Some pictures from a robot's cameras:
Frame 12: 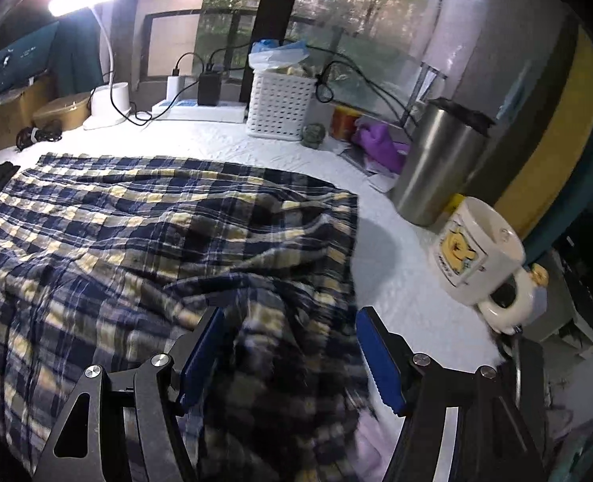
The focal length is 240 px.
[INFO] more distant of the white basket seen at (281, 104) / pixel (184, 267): white basket seen at (281, 104)
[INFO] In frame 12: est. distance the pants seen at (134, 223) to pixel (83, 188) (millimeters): 119
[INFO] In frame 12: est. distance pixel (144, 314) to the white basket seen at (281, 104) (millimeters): 347
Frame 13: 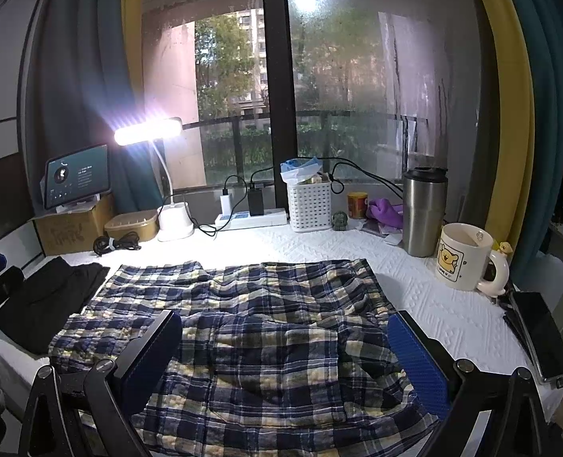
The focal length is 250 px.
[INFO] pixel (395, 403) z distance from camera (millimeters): 154
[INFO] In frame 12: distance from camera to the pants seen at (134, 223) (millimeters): 177
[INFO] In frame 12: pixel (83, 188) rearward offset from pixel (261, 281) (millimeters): 54
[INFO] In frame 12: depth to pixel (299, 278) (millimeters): 177
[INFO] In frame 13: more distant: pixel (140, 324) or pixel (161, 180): pixel (161, 180)
